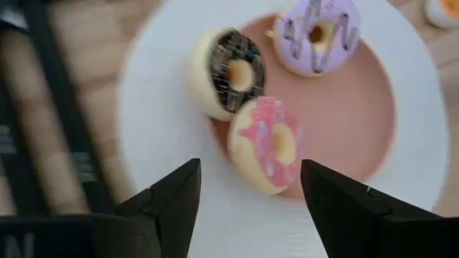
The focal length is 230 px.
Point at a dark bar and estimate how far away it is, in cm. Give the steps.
Position in the image: (101, 201)
Edge pixels: (57, 110), (77, 103)
Size in pixels = sqrt((77 - 57)**2 + (110 - 103)**2) = 21 px
Physical size ~ 2.0 cm
Distance = focal length * physical size / size in pixels = 230 * 2.0 / 21 = 21.9 cm
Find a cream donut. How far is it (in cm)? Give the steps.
Position in the image: (265, 147)
Edge pixels: (237, 113), (296, 178)
Size in pixels = sqrt((296 - 237)**2 + (178 - 113)**2) = 88 px
Physical size ~ 7.6 cm
Distance = focal length * physical size / size in pixels = 230 * 7.6 / 88 = 19.9 cm
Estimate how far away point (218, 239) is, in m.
0.226
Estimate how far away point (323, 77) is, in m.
0.259
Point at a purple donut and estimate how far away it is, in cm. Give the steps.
Position in the image: (316, 31)
Edge pixels: (274, 38), (358, 38)
Size in pixels = 358 - 274 = 84 px
Physical size ~ 8.4 cm
Distance = focal length * physical size / size in pixels = 230 * 8.4 / 84 = 23.0 cm
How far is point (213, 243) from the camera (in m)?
0.225
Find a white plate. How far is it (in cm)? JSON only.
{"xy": [252, 226], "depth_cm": 23.1}
